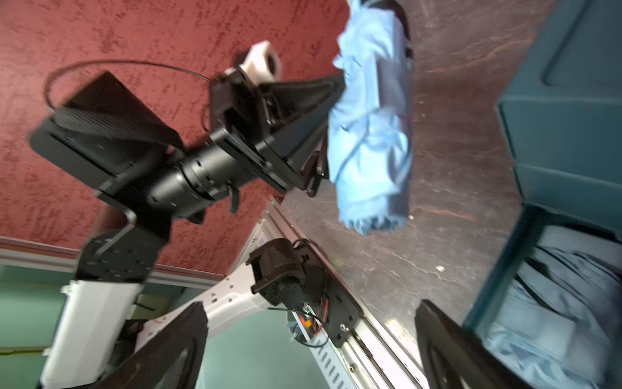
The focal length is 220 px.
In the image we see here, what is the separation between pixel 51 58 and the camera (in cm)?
36.3

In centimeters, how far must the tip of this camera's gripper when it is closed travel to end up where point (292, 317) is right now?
40.5

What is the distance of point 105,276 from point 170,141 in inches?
5.03

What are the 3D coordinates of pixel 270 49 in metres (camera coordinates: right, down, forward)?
(-0.040, -0.143, 0.237)

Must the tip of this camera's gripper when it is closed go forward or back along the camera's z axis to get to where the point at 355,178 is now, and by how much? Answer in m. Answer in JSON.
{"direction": "forward", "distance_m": 0.055}

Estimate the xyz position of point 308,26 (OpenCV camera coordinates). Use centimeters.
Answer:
(0.3, -38.5, 54.7)

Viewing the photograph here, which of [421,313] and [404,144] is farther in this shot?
[404,144]

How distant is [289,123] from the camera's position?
0.164 m

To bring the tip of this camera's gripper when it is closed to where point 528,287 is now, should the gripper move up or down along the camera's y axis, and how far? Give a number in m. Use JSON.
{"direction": "down", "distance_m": 0.036}

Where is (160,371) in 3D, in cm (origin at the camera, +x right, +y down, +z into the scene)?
(-4.7, 5.4, 6.9)

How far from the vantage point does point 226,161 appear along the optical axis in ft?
0.597

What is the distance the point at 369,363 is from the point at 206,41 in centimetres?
62.5

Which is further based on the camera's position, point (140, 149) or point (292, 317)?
point (292, 317)

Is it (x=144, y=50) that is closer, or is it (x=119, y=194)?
(x=119, y=194)

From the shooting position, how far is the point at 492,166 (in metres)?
0.299

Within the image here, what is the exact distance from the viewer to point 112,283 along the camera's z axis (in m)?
0.199

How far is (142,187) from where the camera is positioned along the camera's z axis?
19.8 cm

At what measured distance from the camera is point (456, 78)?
0.382 m

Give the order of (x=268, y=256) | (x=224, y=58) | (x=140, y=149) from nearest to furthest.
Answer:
(x=140, y=149), (x=268, y=256), (x=224, y=58)

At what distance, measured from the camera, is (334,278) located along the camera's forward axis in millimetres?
407

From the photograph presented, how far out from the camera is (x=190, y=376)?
3.32 inches

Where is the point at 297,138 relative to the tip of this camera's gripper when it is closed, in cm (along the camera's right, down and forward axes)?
(-0.8, -8.9, 7.7)

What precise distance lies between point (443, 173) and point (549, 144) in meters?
0.230

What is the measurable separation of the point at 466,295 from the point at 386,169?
238mm

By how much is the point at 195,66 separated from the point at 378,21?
452 millimetres

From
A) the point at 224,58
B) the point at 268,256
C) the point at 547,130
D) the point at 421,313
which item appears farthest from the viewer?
the point at 224,58

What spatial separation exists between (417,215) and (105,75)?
38.8 cm
